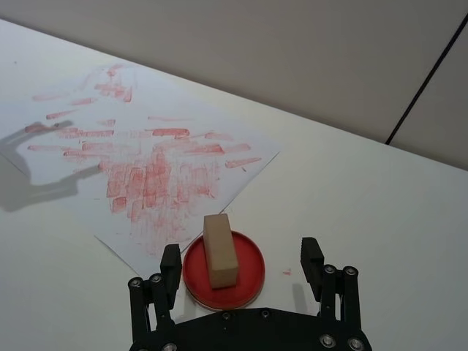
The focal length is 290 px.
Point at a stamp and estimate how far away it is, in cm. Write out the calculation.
Location: (220, 249)
Opposite edges: (214, 214), (226, 287)
Size in the image = sqrt((226 - 214)**2 + (287 - 214)**2) = 74 px
True size ~ 5.4 cm
Depth = focal length * true size / size in the image = 290 * 5.4 / 74 = 21.2 cm
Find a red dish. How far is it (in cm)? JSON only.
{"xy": [250, 265], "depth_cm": 23.2}
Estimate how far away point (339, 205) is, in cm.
29.6
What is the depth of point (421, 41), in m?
0.28
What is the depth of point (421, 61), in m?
0.30
